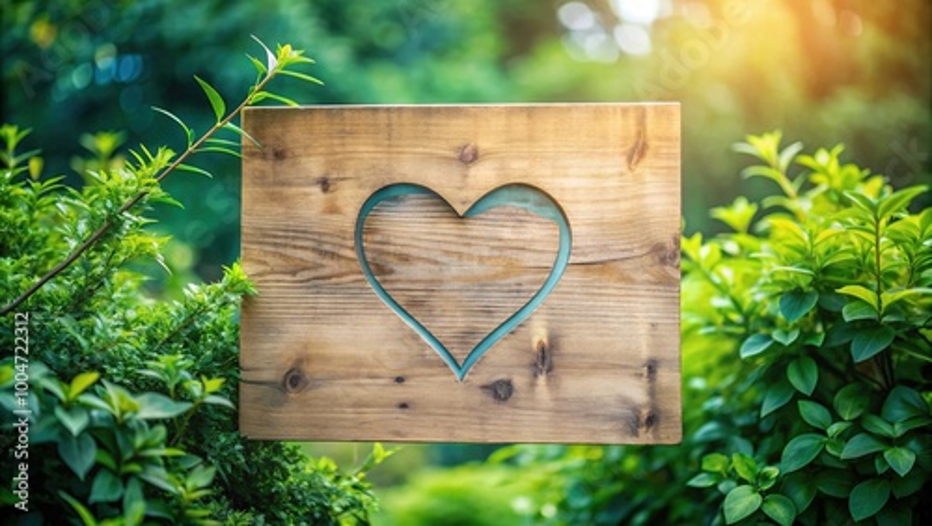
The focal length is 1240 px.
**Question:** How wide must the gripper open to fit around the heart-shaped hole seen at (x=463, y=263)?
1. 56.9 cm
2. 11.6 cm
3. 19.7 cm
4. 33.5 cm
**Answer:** 3

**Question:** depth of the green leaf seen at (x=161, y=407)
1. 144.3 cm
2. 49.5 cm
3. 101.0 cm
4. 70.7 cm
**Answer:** 3

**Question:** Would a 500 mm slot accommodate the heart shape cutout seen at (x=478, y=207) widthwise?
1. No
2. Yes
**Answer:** 2

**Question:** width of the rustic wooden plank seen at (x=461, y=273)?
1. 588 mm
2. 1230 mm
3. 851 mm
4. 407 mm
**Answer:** 4

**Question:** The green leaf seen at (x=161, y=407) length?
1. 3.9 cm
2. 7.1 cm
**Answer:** 1

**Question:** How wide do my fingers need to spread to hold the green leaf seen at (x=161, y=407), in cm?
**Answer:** 2.0 cm.

